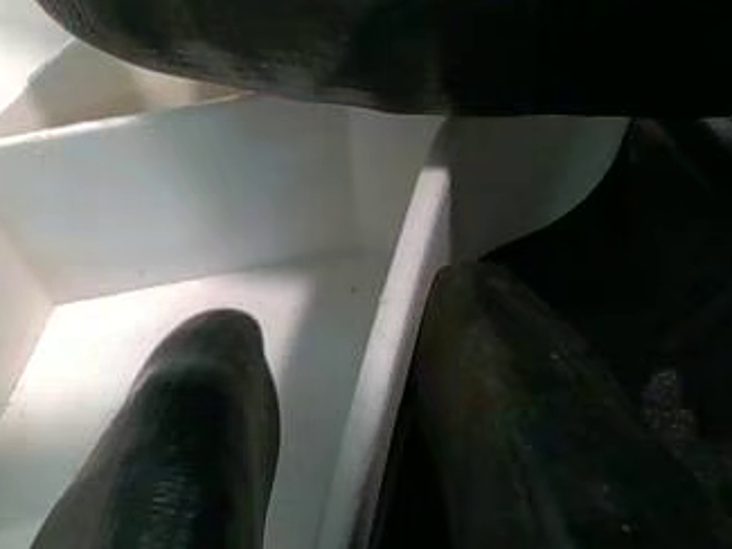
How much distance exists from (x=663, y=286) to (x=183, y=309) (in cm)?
5.7

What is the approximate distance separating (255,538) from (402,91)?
36 millimetres

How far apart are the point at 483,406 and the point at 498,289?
18mm

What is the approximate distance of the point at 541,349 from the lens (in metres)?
0.08

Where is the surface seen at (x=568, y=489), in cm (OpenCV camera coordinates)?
(1.3, 1.4, 6.4)

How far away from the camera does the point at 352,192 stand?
3.92 inches

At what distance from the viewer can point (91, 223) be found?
4.24 inches

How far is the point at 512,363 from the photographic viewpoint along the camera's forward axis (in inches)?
2.99

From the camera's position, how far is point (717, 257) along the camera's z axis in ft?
0.37

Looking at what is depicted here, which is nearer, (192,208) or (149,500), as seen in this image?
(149,500)

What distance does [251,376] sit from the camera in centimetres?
8.7

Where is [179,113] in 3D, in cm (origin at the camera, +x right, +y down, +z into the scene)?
(-1.9, -1.6, 8.9)

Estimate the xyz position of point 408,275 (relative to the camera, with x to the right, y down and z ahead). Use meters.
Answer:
(0.004, 0.000, 0.089)

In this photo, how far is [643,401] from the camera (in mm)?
104

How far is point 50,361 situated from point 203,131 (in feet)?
0.14

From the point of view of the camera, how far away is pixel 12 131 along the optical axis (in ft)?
0.34

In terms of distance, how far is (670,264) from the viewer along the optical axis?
113 mm

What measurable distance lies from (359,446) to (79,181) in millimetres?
47

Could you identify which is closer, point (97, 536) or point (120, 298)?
point (97, 536)

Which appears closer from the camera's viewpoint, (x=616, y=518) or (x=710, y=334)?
(x=616, y=518)
